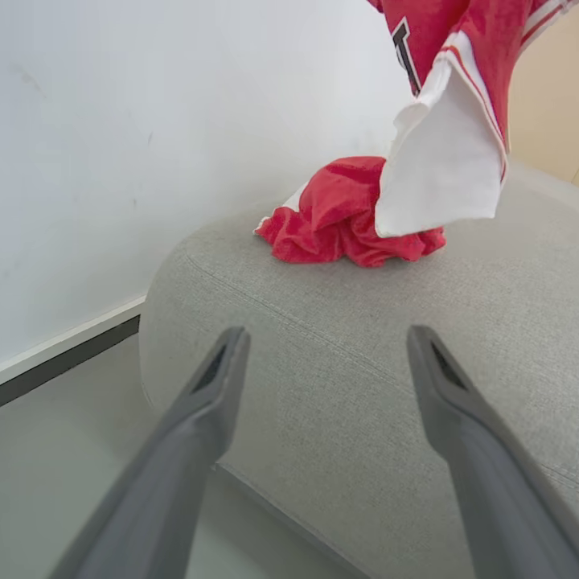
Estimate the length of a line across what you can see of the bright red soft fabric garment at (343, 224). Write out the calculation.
Physical size ~ 10.9 cm
Edge pixels: (308, 182), (378, 266)
Apparent size = sqrt((378 - 308)**2 + (266 - 182)**2) = 109 px
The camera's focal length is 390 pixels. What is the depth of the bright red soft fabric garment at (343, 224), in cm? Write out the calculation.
Depth = focal length * physical size / apparent size = 390 * 10.9 / 109 = 39.0 cm
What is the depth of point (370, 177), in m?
0.386
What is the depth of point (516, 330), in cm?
37.3
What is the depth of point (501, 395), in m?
0.321
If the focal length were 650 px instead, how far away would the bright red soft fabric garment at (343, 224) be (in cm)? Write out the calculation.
Depth = focal length * physical size / apparent size = 650 * 10.9 / 109 = 65.0 cm
